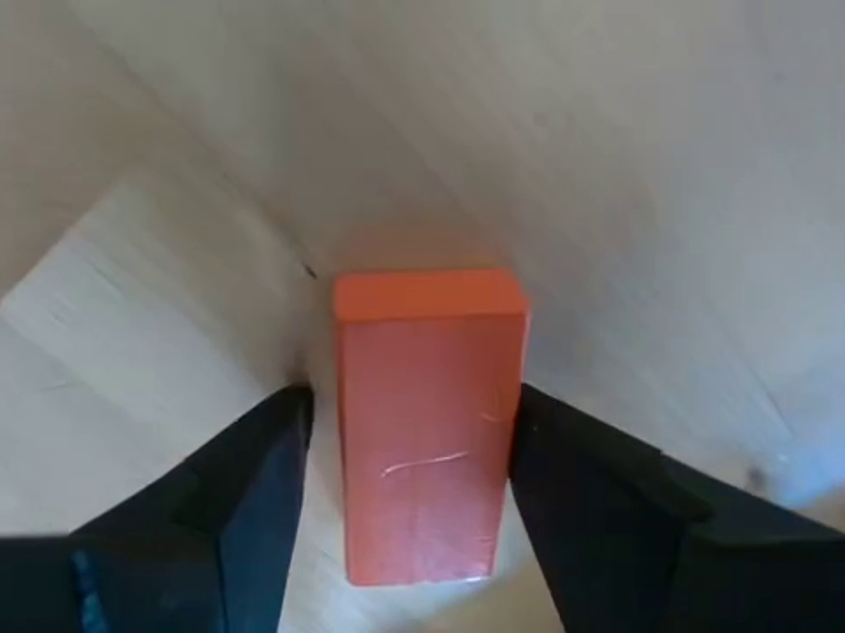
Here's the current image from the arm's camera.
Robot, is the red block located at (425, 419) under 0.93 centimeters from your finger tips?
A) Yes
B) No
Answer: B
